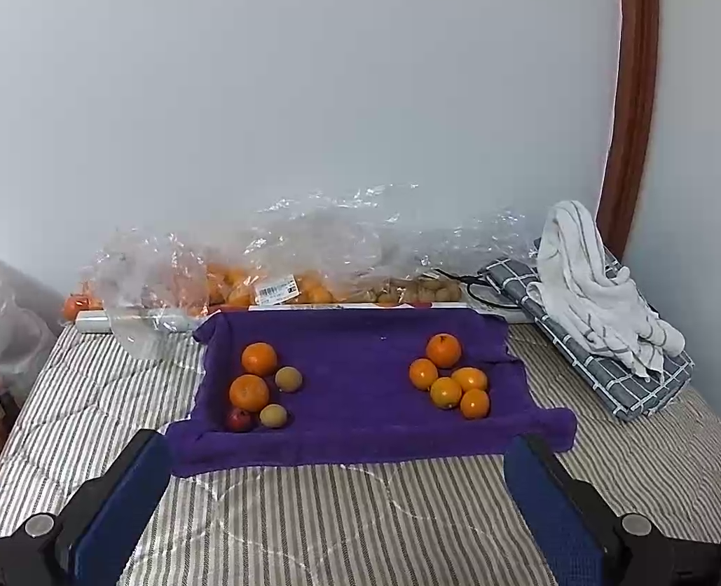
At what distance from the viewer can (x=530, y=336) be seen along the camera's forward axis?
588 mm

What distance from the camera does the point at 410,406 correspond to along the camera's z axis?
443 millimetres

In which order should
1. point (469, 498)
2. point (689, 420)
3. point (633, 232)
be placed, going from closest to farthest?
1. point (469, 498)
2. point (689, 420)
3. point (633, 232)

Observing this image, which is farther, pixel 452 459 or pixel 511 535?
pixel 452 459

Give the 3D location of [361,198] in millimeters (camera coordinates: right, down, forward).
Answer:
(2, -133, 595)

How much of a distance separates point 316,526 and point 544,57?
2.421 ft

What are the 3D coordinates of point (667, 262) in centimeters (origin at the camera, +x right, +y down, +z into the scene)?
(55.5, -6.2, 63.6)

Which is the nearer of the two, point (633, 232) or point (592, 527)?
point (592, 527)

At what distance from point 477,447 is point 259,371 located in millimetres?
243

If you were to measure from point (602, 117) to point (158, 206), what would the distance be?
0.786 meters

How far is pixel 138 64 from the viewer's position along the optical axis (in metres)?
0.486

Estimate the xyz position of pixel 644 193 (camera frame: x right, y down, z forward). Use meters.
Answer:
(0.541, -0.195, 0.678)

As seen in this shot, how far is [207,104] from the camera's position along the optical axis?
1.768ft

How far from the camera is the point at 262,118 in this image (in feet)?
1.860

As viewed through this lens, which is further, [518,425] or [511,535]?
[518,425]

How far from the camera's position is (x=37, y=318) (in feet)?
1.860

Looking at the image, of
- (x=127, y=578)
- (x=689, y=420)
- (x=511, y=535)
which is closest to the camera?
(x=127, y=578)

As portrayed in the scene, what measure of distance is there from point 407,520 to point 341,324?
26.8 centimetres

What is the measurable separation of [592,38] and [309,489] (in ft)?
2.690

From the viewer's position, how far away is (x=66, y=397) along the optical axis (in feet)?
1.320

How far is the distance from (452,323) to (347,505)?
0.951ft

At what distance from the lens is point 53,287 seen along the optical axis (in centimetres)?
60.2

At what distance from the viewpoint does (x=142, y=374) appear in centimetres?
45.5
